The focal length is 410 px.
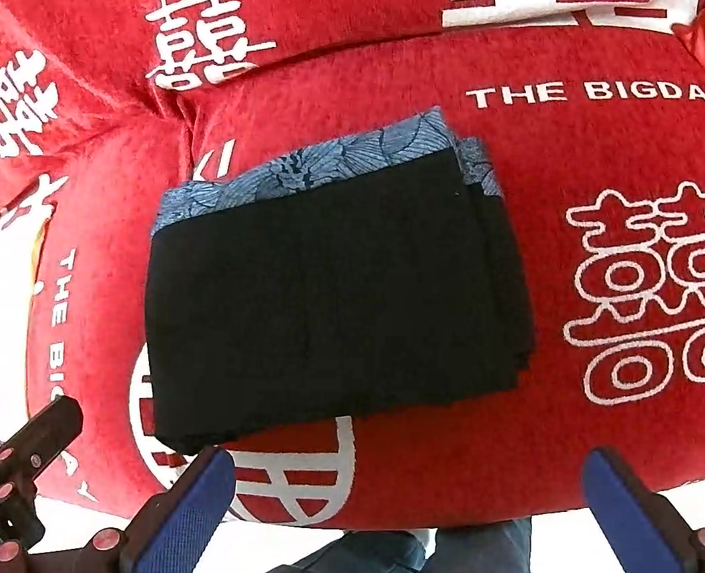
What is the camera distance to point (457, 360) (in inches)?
9.28

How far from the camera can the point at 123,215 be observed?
0.477 m

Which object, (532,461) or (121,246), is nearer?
(532,461)

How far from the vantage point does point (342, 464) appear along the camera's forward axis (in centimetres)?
32.0

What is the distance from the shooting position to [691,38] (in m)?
0.303

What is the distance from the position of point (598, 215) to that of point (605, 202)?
1.5 centimetres

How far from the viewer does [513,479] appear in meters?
0.284

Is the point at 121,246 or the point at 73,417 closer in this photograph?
the point at 73,417

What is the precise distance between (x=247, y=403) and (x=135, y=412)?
0.727ft

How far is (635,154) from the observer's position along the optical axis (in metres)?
0.295

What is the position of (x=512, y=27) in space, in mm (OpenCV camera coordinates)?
(166, -301, 378)

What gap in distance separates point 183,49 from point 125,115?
5.33 inches

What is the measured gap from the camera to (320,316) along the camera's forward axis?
267mm

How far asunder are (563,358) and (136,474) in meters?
0.455

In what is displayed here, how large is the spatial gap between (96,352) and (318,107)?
375mm

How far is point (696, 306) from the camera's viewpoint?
0.250 m

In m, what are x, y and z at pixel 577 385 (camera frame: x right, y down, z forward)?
(0.169, 0.073, 0.272)

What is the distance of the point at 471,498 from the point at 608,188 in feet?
0.942

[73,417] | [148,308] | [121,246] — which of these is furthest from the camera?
[121,246]

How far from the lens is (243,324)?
11.06 inches

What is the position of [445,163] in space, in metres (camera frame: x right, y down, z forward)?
(0.059, -0.082, 0.259)

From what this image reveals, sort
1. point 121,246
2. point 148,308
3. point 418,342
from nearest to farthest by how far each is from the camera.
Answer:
point 418,342 < point 148,308 < point 121,246

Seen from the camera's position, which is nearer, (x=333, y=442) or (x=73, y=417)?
(x=73, y=417)
